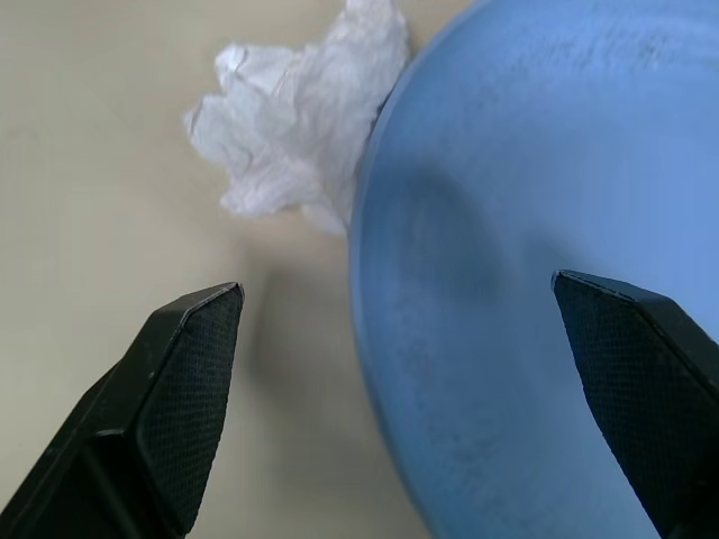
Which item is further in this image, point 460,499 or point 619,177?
point 619,177

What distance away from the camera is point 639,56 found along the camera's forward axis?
0.146 metres

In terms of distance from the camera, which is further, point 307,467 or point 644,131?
point 644,131

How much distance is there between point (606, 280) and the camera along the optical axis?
0.089 metres

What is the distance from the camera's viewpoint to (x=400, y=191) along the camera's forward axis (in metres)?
0.114

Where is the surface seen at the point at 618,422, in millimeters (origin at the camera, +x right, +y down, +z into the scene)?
(46, 27, 78)

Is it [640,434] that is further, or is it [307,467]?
[307,467]

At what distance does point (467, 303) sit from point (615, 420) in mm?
45

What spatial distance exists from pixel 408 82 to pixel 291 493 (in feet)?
0.343

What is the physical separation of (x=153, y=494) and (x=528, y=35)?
0.149 meters

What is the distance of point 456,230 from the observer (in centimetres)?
12.0

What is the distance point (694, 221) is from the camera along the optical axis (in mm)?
137

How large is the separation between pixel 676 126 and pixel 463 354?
111 millimetres

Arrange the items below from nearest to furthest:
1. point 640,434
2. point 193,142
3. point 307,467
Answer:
point 640,434 < point 307,467 < point 193,142

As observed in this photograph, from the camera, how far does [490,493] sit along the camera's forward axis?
0.340 feet

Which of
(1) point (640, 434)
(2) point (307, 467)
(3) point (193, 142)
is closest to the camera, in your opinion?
(1) point (640, 434)

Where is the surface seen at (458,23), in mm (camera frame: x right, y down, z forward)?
(29, -69, 124)

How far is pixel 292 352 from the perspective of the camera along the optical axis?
11.1cm

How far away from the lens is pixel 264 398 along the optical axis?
105mm

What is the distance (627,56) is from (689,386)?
0.128 m

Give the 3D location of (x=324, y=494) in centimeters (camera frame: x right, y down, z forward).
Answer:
(-0.7, 5.0, 9.7)

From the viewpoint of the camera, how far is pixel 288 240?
0.120 meters

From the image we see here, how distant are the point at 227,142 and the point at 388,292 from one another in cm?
6.1
